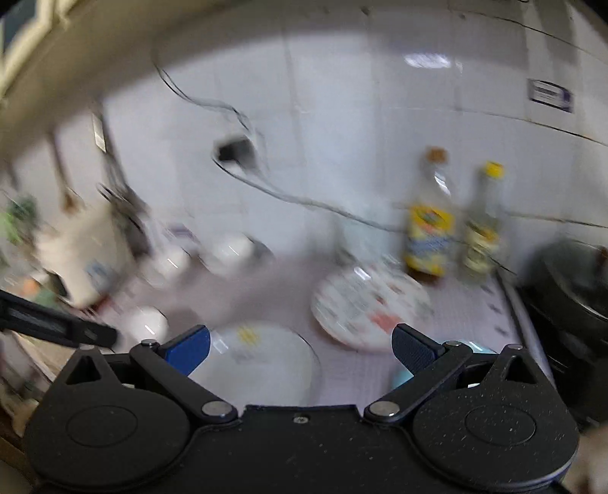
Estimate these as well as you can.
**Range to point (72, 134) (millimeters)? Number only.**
607

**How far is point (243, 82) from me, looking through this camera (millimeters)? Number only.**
462

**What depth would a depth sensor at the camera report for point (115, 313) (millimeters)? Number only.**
570

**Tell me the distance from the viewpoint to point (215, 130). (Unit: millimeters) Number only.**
537

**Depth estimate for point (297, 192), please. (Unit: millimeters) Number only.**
582

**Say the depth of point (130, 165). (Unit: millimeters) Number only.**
634

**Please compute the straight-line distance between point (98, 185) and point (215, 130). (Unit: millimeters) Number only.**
483

